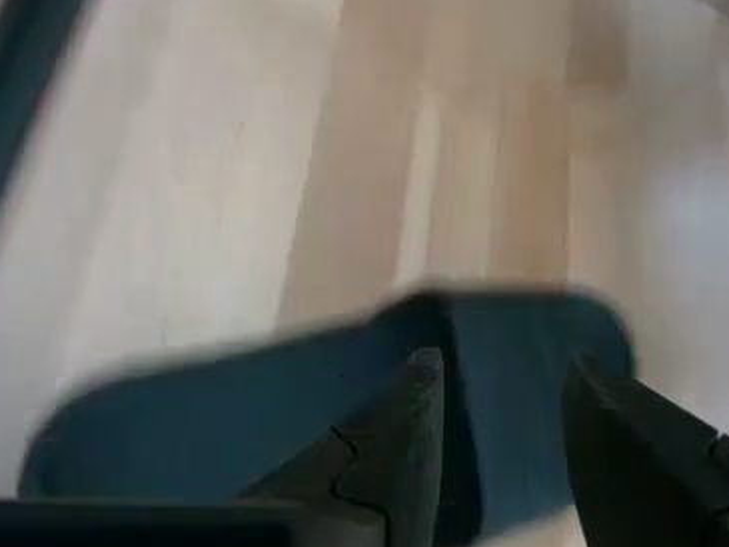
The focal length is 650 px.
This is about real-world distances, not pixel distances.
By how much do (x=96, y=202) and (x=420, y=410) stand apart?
206 mm

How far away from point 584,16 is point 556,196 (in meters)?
0.153

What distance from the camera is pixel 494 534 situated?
213 mm

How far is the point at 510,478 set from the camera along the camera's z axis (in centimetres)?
21.8

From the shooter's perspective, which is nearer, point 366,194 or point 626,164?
point 366,194

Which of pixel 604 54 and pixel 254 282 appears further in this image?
pixel 604 54

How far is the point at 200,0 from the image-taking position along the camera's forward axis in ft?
0.984

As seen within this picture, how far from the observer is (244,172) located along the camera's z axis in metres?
0.281

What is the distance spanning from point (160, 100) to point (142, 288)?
0.267ft

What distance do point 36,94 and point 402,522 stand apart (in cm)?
24.3

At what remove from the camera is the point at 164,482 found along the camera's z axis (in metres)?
0.201

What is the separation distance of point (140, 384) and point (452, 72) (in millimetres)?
233

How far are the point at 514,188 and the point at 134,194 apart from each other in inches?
7.34

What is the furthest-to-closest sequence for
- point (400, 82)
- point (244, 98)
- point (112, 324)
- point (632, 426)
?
1. point (400, 82)
2. point (244, 98)
3. point (112, 324)
4. point (632, 426)

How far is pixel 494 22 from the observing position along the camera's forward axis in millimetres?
379

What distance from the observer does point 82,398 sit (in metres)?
0.203

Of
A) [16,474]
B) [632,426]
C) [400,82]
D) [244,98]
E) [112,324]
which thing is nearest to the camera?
[632,426]

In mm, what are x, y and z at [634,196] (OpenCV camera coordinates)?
(164, -47, 376)

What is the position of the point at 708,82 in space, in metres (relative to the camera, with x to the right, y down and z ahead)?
(0.257, -0.143, 0.452)

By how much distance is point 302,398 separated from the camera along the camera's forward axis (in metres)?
0.224

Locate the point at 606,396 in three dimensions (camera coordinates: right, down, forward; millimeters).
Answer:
(31, 16, 80)

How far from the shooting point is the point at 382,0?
0.345m

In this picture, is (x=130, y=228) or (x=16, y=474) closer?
(x=16, y=474)
